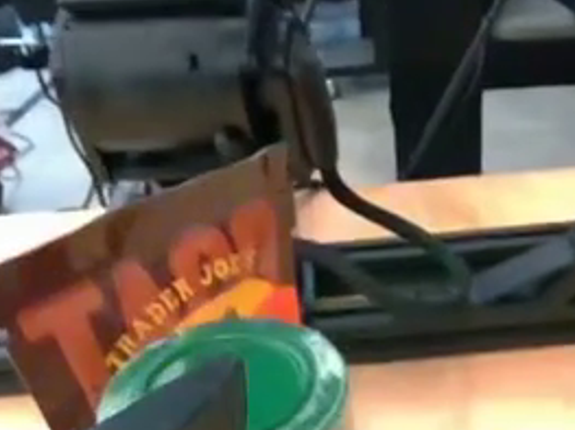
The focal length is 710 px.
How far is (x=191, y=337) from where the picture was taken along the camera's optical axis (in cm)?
13.5

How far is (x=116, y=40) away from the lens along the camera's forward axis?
23.6cm

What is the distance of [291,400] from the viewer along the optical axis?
0.118 meters

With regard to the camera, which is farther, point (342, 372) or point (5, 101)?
point (5, 101)

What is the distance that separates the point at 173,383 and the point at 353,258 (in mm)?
240

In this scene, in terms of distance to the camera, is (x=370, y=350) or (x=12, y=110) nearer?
(x=370, y=350)

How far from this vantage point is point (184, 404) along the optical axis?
0.281 feet

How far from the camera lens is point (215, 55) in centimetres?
22.9

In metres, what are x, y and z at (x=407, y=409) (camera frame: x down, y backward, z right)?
(0.074, -0.260, 0.046)

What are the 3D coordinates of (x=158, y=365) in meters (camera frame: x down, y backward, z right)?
(0.027, -0.129, -0.023)

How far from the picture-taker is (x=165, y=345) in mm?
134

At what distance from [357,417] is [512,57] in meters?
0.359

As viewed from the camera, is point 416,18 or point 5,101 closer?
point 416,18

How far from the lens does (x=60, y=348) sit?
0.151 meters

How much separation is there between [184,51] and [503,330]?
0.167 meters

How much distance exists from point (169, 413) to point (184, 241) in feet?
0.297

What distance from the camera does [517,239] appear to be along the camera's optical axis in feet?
1.066
